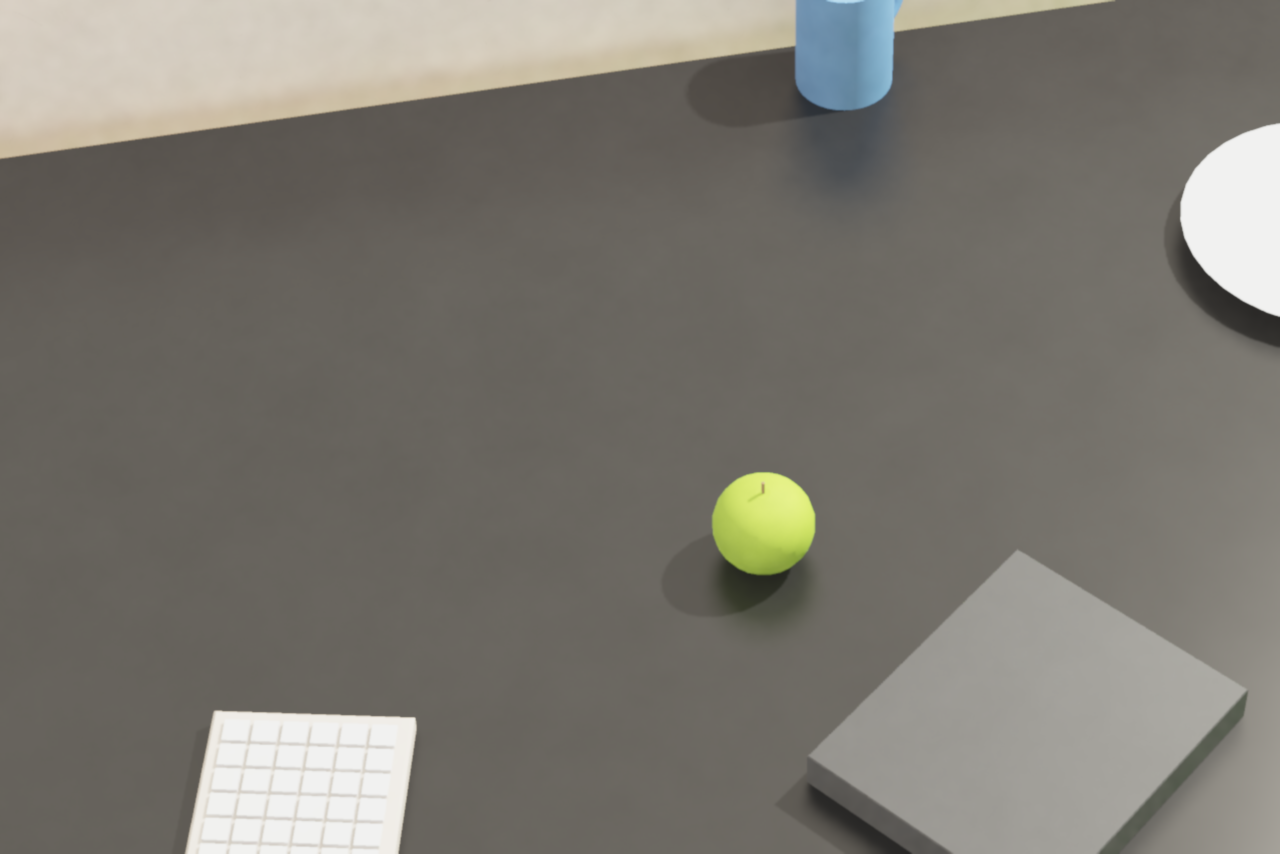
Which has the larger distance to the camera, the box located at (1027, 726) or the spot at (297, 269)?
The spot at (297, 269)
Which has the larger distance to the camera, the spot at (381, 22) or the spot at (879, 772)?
The spot at (381, 22)
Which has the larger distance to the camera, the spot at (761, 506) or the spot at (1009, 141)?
The spot at (1009, 141)
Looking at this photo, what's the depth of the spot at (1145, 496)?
2.07 m
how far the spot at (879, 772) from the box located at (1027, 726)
0.10 m
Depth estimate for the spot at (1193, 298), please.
2.19 m
